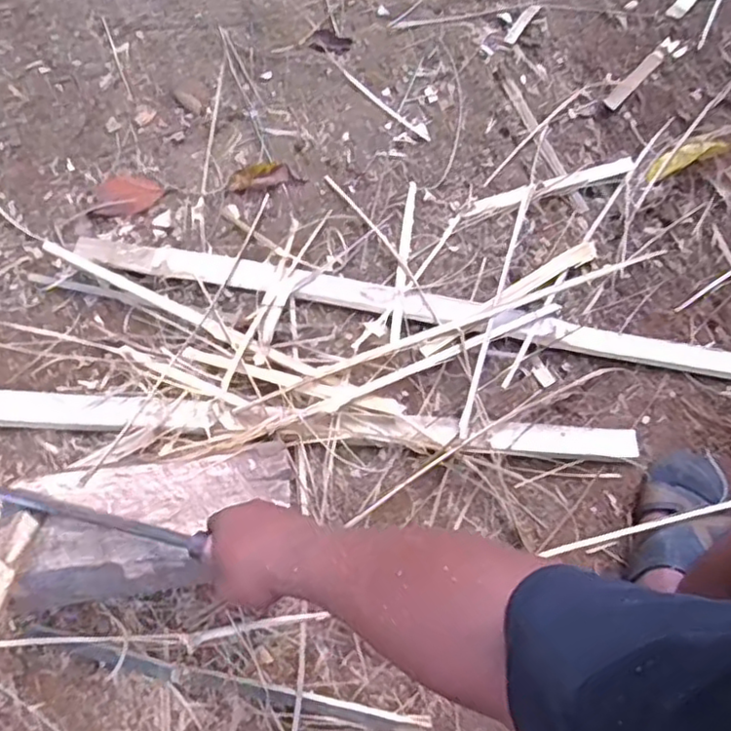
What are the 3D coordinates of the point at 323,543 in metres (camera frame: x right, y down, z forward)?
(-0.030, 0.127, 0.485)

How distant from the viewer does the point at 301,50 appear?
95.6cm

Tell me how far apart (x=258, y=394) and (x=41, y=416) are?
9.92 inches

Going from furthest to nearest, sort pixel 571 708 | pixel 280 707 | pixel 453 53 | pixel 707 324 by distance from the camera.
1. pixel 453 53
2. pixel 707 324
3. pixel 280 707
4. pixel 571 708

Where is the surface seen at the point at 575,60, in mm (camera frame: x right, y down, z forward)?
(338, -490, 1038)

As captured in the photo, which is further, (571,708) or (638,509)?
(638,509)

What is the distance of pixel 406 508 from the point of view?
778 mm

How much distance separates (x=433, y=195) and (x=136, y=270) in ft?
1.332

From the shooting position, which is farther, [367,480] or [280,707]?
[367,480]

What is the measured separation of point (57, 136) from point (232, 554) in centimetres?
67.3

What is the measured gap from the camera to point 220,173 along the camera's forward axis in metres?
0.886

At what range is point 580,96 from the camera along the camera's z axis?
1.009m

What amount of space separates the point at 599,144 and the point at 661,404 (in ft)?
1.373

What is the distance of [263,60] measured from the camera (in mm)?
959

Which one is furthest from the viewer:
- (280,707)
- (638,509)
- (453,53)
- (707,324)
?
(453,53)

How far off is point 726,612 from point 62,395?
0.725 metres

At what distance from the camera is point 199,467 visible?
0.656m

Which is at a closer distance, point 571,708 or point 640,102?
point 571,708

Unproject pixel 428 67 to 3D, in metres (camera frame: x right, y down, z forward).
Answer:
(0.094, -0.446, 0.972)

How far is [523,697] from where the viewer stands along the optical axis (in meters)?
0.323

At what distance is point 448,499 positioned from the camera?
0.782m

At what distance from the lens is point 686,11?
1100 millimetres

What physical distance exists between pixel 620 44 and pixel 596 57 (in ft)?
0.183
